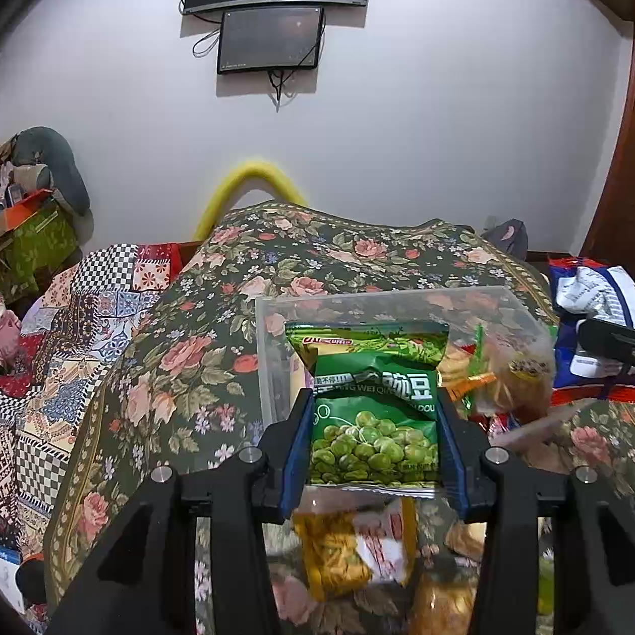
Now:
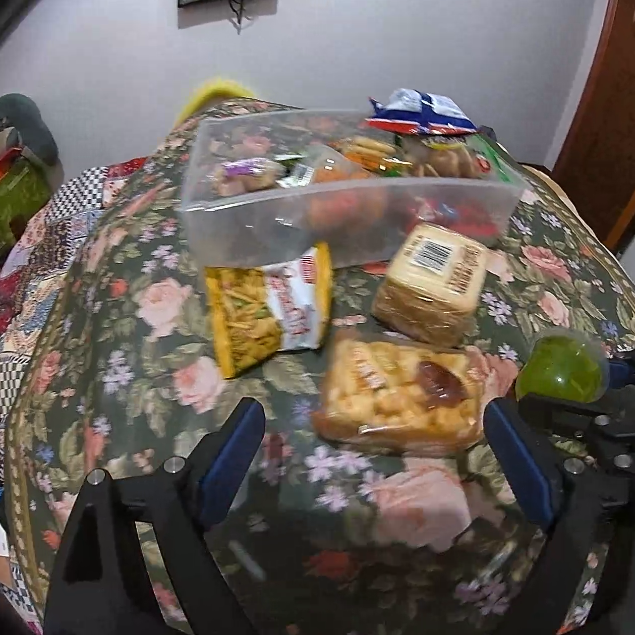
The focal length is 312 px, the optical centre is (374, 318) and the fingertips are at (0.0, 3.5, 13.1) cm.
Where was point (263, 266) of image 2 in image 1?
[353, 516]
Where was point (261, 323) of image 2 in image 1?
[353, 568]
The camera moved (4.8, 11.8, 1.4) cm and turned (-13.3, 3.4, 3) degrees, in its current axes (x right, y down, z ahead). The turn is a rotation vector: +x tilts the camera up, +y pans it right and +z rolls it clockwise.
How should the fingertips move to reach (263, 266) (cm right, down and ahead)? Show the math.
Same point in image 1: (353, 516)
Lens distortion: too large to triangulate
Estimated depth ~ 18.0 cm
Right of the camera ~ -6.8 cm
Down from the camera ~ -3.2 cm
Offset = (right, down, depth) - fingertips = (-6.8, -3.2, 18.0) - (0.0, 3.5, 13.1) = (-6.8, -6.7, 4.9) cm
Between the fingers? no
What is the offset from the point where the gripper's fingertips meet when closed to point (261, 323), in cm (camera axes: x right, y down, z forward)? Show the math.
Same point in image 1: (353, 568)
Lens distortion: too large to triangulate
Estimated depth ~ 16.7 cm
Right of the camera ~ -6.3 cm
Down from the camera ~ 0.3 cm
Offset = (right, down, depth) - fingertips = (-6.3, 0.3, 16.7) - (0.0, 3.5, 13.1) = (-6.3, -3.2, 3.6) cm
Between the fingers? no
